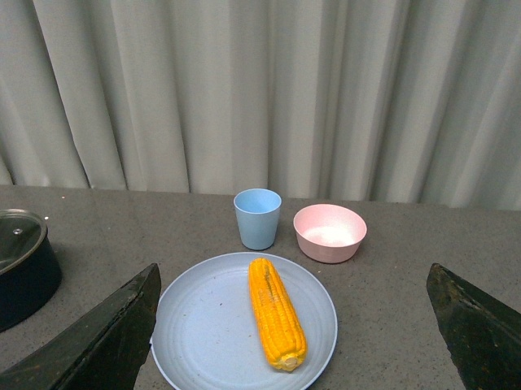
1. Would nudging the camera leftward bring the pot at (24, 276) closer to the middle of the view?
Options: no | yes
yes
2. Which direction of camera yaw, right or left, would bring the pot at (24, 276) closer to the middle of the image?
Options: left | right
left
